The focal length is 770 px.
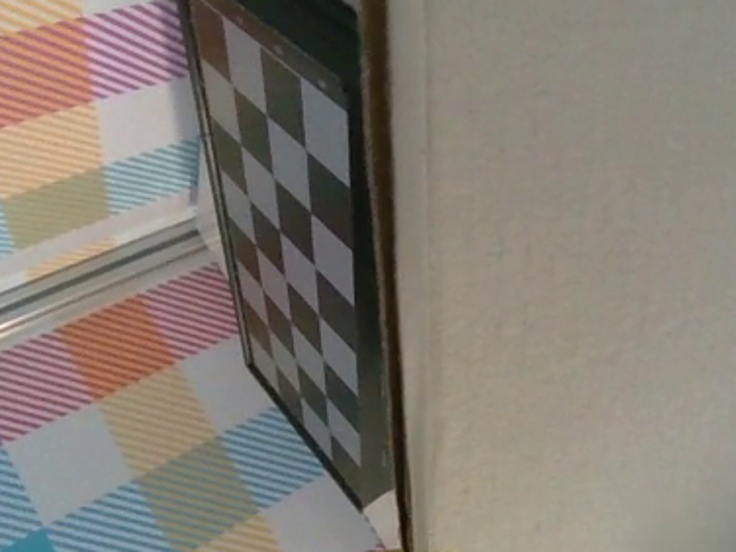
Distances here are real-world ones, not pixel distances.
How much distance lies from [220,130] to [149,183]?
26.6 cm

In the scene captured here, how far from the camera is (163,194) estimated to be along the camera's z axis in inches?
30.04

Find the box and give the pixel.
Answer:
[672,226]

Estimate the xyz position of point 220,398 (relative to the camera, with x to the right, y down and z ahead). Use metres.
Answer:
(-0.150, 0.126, 0.791)

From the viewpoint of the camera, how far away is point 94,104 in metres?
0.60

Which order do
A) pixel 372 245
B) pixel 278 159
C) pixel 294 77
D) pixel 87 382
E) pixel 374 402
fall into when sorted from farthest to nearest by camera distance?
pixel 87 382
pixel 374 402
pixel 278 159
pixel 372 245
pixel 294 77

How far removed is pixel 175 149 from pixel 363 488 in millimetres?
353

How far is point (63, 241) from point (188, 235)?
0.446ft

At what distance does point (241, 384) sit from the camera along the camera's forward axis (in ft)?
2.63

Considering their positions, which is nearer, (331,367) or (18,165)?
(331,367)

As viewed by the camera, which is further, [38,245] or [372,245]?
[38,245]

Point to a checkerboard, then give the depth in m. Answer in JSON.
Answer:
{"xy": [290, 267], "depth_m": 0.483}

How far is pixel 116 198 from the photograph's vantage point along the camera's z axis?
0.72 m

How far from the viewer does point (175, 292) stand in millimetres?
830

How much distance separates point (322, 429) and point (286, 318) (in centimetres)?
9.6

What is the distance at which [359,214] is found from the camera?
0.38 meters

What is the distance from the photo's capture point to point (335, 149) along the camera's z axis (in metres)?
0.36

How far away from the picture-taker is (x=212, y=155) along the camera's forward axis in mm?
526

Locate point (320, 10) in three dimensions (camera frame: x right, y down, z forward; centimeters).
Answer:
(-2.3, -13.1, 38.6)
